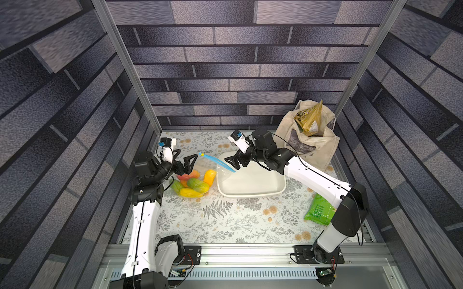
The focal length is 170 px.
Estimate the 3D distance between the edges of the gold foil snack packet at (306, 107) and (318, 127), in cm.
14.0
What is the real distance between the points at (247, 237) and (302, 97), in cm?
85.3
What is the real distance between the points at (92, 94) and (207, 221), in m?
0.725
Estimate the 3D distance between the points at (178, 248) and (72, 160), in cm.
48.3
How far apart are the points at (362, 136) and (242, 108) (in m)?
0.691
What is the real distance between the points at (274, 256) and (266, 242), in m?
0.064
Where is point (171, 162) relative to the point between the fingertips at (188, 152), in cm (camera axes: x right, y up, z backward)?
-3.9, -3.3, 9.1
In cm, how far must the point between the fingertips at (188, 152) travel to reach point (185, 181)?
23.5
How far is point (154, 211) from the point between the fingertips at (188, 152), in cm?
29.2
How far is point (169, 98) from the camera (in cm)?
107.3
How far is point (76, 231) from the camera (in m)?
0.618
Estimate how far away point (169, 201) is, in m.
0.915
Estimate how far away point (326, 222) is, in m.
0.801
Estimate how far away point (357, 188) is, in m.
0.463
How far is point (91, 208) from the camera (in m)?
0.682
